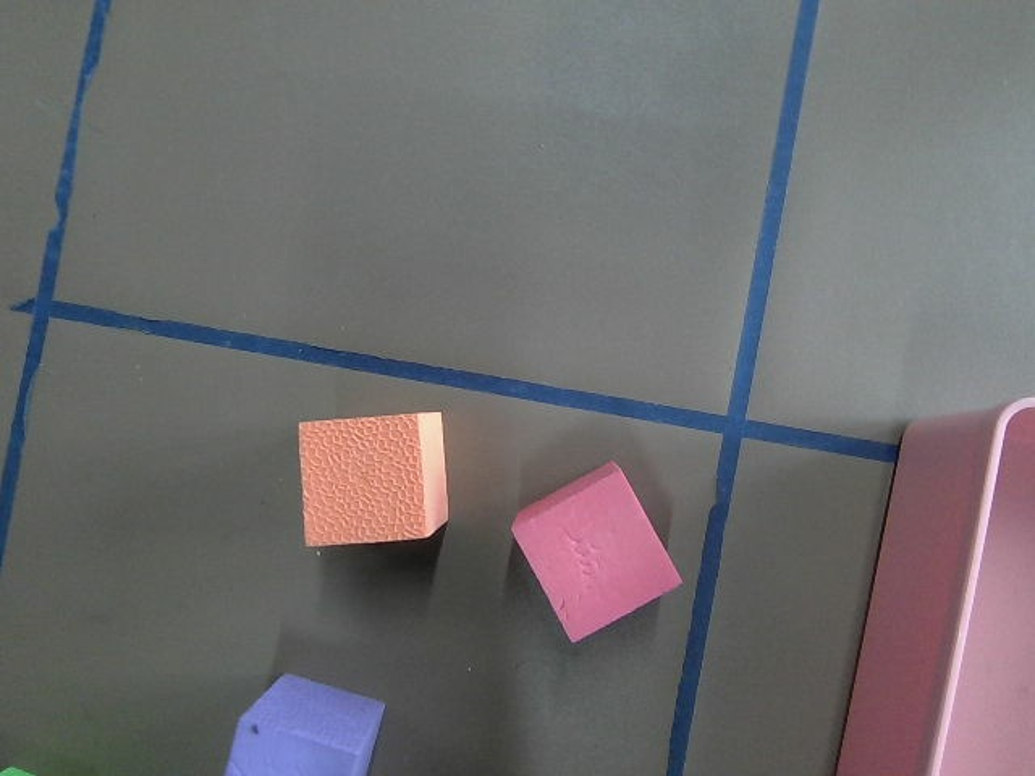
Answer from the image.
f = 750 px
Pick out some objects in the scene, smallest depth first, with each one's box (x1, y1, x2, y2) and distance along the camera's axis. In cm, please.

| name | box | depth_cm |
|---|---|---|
| pink plastic bin | [838, 399, 1035, 776] | 30.4 |
| pink cube | [513, 462, 681, 642] | 35.3 |
| orange cube | [299, 412, 448, 546] | 35.8 |
| purple cube | [226, 674, 385, 776] | 36.8 |

